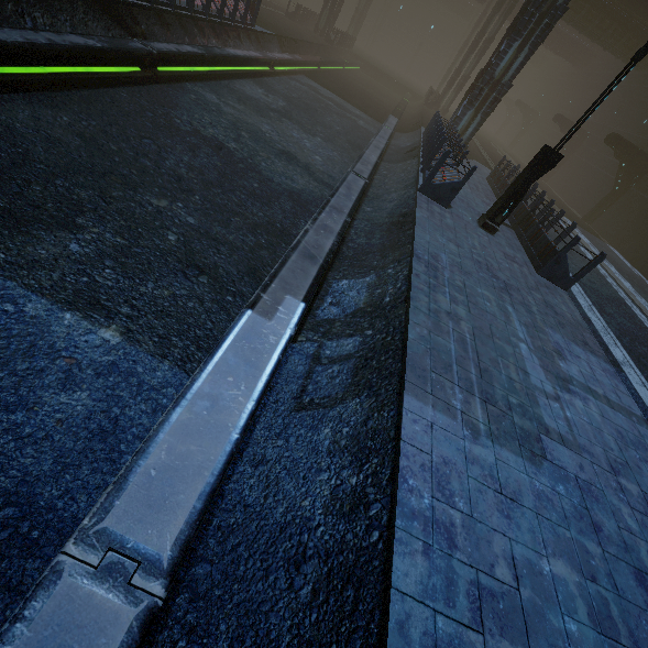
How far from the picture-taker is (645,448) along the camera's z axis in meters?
5.73

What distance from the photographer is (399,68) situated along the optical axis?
6450 cm

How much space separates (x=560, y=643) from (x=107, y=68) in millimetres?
12491

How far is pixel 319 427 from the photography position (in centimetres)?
403

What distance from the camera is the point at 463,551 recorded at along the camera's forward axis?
115 inches

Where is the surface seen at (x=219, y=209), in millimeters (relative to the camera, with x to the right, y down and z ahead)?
(-2058, -2240, 6844)

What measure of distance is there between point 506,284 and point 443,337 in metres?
4.01

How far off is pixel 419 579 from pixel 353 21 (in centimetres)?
5720

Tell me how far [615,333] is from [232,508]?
10.7 metres

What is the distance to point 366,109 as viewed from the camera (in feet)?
78.0

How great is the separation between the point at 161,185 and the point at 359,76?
3806cm

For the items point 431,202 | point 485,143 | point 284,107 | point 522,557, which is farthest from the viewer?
point 485,143

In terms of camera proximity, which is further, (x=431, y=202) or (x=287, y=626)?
(x=431, y=202)

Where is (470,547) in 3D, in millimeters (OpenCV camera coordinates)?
(1217, 1866, 2972)

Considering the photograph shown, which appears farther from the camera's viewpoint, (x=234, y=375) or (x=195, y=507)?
(x=234, y=375)

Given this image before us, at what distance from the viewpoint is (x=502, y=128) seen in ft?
194

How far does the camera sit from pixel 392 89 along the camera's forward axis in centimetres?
4162

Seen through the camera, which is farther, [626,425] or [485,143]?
[485,143]

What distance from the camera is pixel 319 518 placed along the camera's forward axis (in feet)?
10.4

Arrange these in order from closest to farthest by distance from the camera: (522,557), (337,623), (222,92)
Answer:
(337,623) < (522,557) < (222,92)

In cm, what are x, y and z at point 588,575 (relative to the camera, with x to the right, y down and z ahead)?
(246, 236, 336)

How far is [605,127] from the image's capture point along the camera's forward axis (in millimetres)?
31521

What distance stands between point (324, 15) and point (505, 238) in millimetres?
33823
